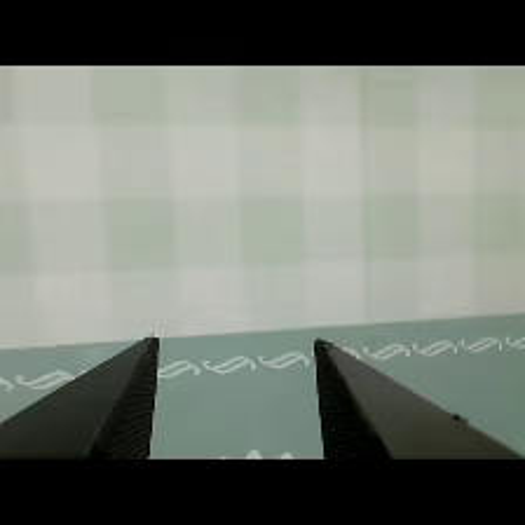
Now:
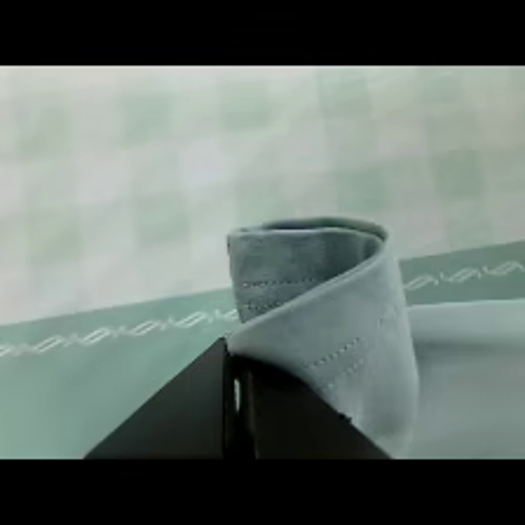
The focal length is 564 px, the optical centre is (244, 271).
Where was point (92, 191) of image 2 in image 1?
[13, 180]
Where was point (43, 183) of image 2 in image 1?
out of view
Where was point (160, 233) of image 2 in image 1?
[106, 251]
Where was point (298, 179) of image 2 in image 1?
[294, 199]
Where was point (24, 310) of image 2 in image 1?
out of view
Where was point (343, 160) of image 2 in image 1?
[350, 182]
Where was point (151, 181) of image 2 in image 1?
[99, 177]
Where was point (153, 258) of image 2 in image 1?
[94, 286]
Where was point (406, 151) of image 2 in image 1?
[424, 180]
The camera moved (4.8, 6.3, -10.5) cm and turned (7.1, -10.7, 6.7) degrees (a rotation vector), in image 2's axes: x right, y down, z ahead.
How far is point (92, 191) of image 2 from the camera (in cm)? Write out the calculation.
In image 1: (13, 180)
Lens distortion: small
Without the rotation = (13, 180) rotated by (-7.1, 10.7, -6.7) degrees = (126, 274)
Shift in y = 274 - 191 = 83 px
Pixels from centre = 274 - 271 = 3 px
Depth = (focal length × move down - pixels from centre × move ahead) / shift = (564 × 6.3 - 3 × (-10.5)) / 83 = (3553.2 - (-31.5)) / 83 = 3584.7 / 83 = 43.2 cm
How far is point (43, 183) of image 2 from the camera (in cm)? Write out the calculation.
In image 1: out of view, so can't triangulate
Estimated depth ≈ 42.6 cm
